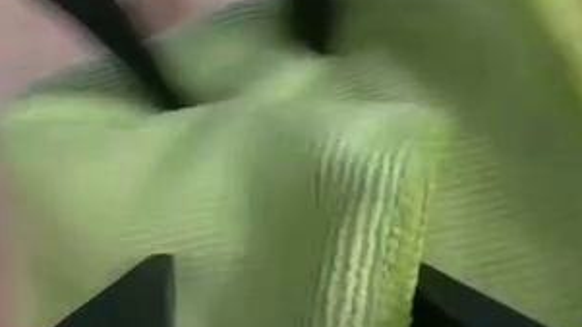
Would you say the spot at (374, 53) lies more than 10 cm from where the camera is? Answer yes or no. Yes
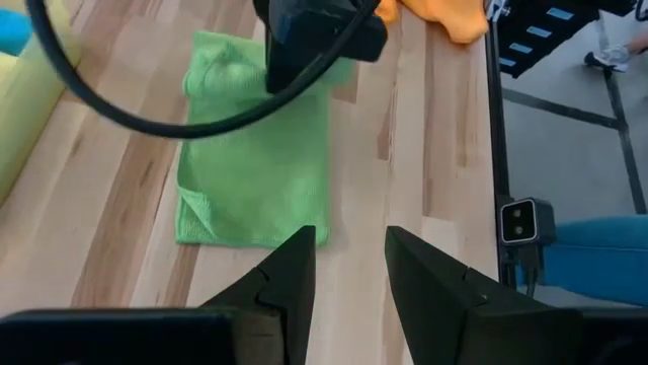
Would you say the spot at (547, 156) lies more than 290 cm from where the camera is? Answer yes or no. No
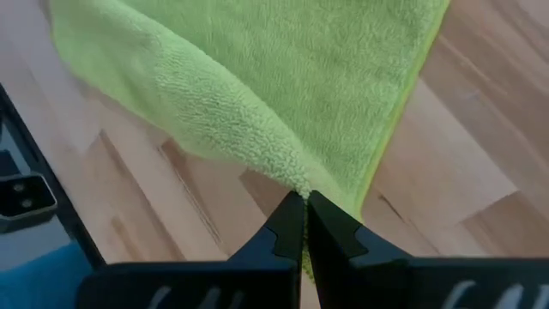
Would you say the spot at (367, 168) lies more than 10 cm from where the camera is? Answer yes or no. Yes
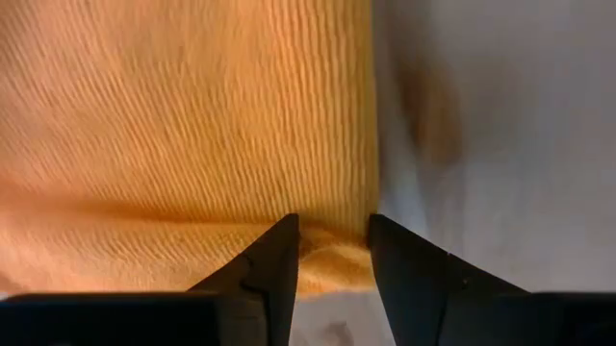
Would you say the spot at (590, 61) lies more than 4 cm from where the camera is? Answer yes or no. Yes
